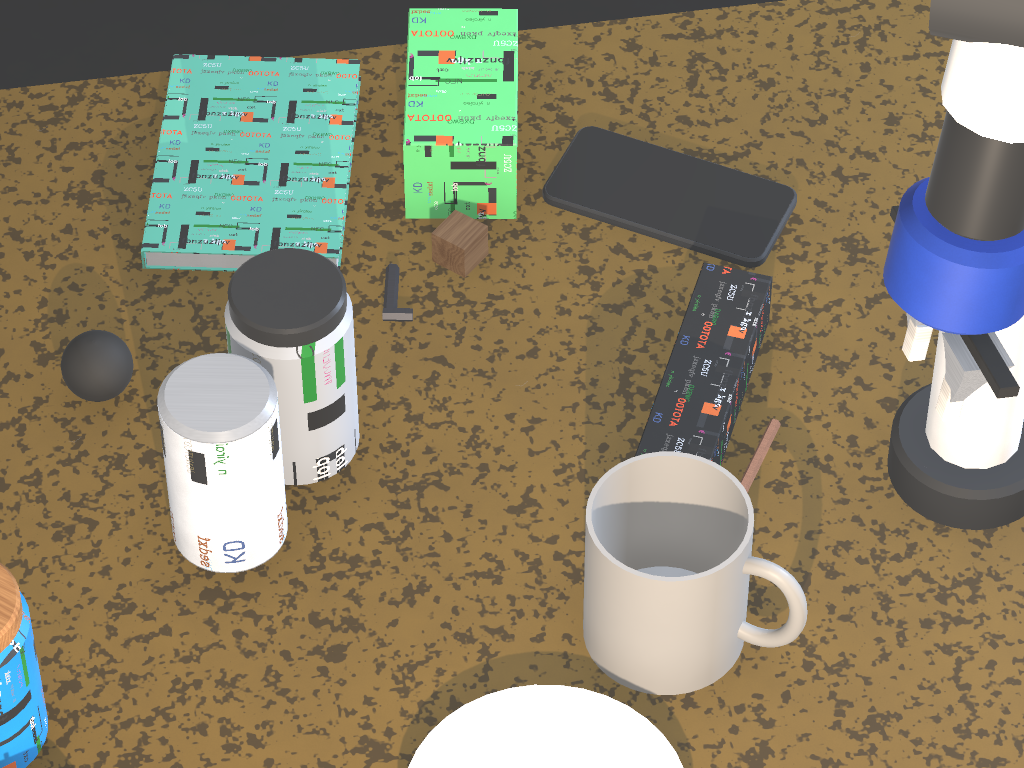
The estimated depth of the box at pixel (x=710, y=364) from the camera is 2.0 metres.
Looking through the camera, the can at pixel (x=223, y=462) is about 1.9 metres away.
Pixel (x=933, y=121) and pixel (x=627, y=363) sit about 0.3 metres from each other.
